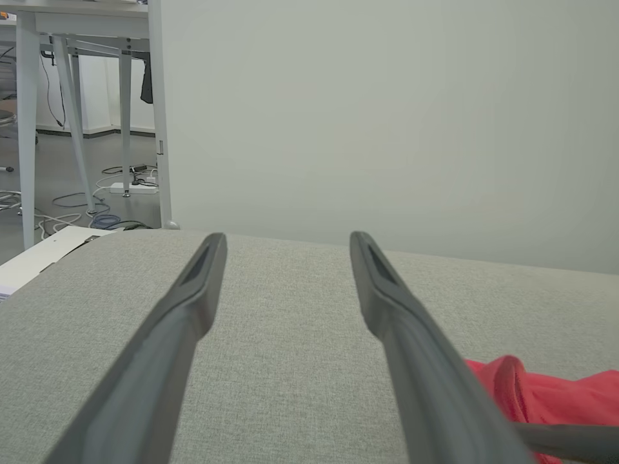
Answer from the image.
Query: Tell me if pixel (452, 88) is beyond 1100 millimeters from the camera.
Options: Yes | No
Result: No
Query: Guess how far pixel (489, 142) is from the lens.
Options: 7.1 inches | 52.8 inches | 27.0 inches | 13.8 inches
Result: 27.0 inches
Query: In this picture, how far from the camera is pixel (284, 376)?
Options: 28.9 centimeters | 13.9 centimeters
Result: 28.9 centimeters
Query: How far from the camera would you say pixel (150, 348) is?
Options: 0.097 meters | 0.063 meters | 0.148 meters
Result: 0.063 meters
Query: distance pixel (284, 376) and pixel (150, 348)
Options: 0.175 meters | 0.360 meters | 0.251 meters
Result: 0.251 meters
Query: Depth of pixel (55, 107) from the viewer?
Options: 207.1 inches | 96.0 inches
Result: 96.0 inches
